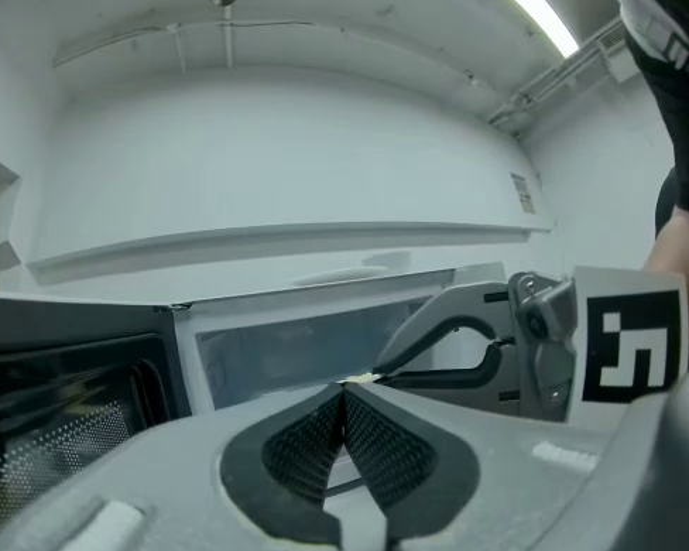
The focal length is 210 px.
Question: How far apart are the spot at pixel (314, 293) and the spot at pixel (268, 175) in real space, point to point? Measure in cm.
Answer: 134.6 centimeters

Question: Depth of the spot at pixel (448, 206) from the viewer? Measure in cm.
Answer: 169.8 centimeters

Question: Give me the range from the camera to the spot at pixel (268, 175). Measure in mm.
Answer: 1293 millimeters

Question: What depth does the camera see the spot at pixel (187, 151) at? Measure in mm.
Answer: 1152 millimeters

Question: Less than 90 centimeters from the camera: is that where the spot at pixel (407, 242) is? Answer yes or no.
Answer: no

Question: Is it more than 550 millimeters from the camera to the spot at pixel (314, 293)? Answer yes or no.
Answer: no

